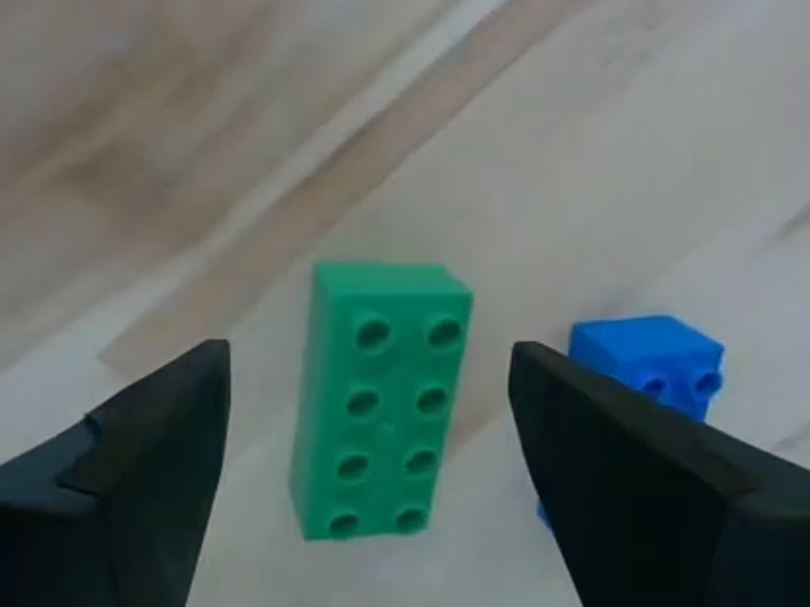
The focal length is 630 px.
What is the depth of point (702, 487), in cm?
6.1
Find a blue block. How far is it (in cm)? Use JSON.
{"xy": [644, 351], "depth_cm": 15.4}
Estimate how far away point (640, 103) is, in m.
0.150
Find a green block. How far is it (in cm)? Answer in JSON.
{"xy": [390, 309], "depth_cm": 12.6}
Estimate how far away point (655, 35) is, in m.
0.145
